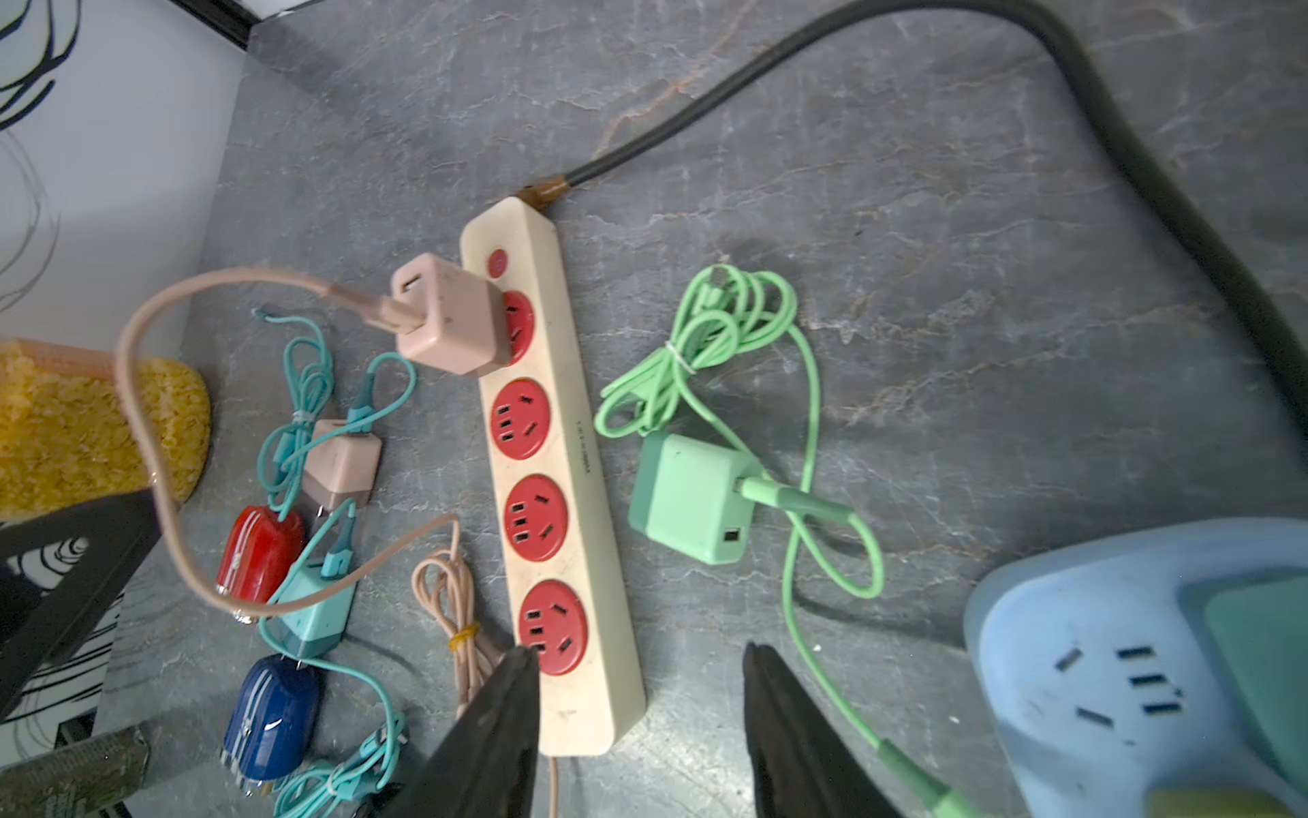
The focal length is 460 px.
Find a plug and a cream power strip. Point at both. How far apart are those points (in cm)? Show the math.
Plug: pixel (460, 339), depth ≈ 19.7 cm
Cream power strip: pixel (561, 547), depth ≈ 20.5 cm
Offset in the image plane ≈ 9.5 cm
Depth offset = 20.5 − 19.7 = 0.8 cm
Straight-line distance = √(offset in the image plane² + depth offset²) = √(9.5² + 0.8²) = 9.5 cm
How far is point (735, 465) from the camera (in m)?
0.170
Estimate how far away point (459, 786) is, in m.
0.060
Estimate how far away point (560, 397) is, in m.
0.218
